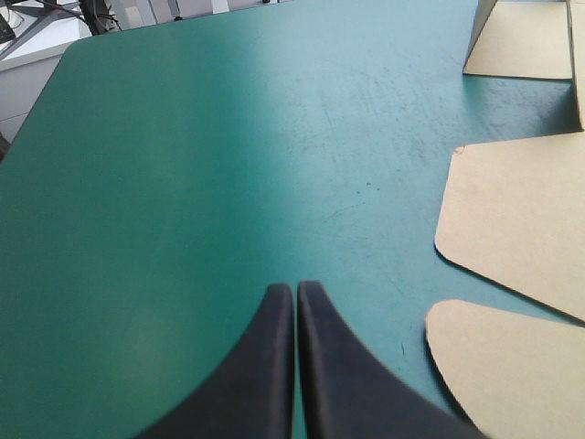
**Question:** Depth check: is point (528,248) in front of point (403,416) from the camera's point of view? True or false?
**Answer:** False

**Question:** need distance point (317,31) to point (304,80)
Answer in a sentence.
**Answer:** The distance is about 12.4 cm.

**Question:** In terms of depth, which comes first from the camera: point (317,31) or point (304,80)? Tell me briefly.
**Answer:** Going with point (304,80).

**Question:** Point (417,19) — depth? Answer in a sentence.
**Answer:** Point (417,19) sits about 58.3 cm away.

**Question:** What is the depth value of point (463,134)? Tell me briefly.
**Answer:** Roughly 40.5 cm from the viewpoint.

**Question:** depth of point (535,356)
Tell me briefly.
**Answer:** Somewhere near 25.5 cm.

